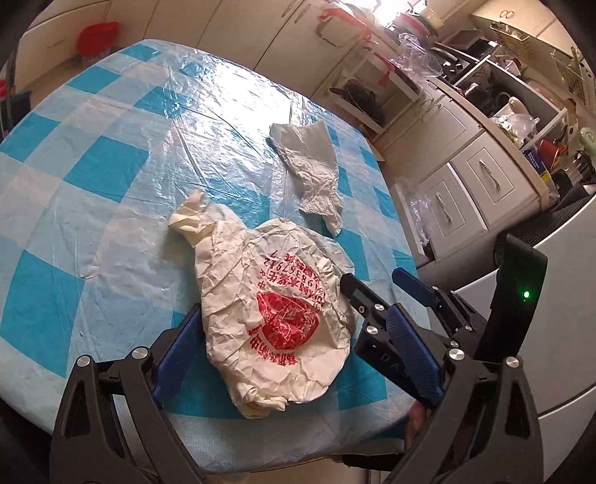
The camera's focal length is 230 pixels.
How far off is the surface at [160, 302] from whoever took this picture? 106 mm
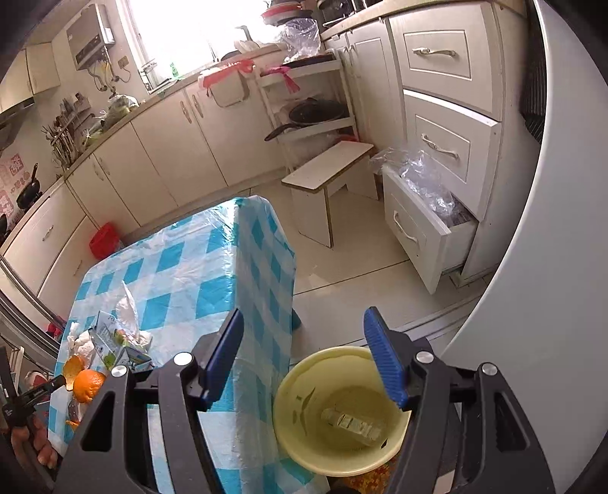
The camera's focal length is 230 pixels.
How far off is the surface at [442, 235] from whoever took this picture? 410 mm
